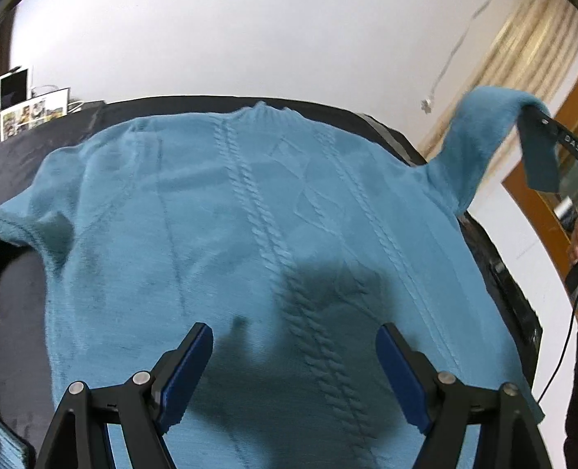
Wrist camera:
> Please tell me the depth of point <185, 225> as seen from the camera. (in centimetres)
The camera is 18.7 cm from point <185, 225>.
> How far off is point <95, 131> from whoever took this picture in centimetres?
Around 24.3 cm.
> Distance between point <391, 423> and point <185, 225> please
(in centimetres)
Roughly 21.9 cm in a straight line.
